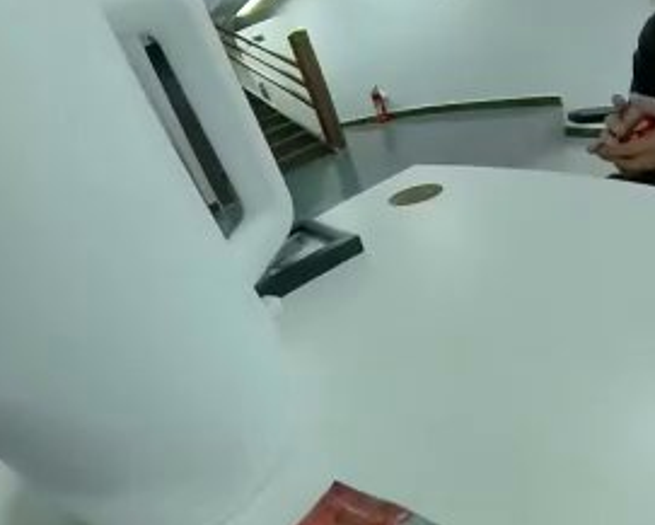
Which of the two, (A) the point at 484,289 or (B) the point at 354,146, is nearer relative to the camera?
(A) the point at 484,289

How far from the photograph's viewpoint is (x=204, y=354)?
131 mm

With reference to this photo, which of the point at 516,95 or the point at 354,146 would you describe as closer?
the point at 516,95

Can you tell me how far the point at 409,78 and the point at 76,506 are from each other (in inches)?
194.75

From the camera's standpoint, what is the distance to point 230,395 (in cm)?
13.5

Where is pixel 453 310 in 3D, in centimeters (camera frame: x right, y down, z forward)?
(7.2, 2.6, 20.3)

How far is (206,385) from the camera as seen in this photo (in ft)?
0.421

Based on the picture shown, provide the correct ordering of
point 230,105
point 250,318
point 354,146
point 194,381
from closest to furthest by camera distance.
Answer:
point 194,381
point 250,318
point 230,105
point 354,146

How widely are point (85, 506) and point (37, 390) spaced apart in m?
0.062

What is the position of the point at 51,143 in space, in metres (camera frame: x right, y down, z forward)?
(-0.084, -0.041, 0.103)

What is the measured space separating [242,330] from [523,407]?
12.3 centimetres

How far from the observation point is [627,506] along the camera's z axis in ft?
0.257

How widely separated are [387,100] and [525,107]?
1866 millimetres

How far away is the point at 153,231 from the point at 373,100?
5.352 m

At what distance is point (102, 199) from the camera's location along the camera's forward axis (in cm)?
11.3

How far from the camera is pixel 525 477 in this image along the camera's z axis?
0.102 meters

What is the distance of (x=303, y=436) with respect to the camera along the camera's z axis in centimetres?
15.6

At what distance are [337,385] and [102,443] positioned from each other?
0.113m

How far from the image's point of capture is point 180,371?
12.2cm

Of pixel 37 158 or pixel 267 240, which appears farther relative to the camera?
pixel 267 240

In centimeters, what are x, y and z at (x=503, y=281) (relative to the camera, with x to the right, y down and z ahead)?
(10.7, 0.8, 21.1)

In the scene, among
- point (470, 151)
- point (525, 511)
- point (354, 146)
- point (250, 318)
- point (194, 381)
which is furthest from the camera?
point (354, 146)

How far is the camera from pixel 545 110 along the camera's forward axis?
10.656 feet
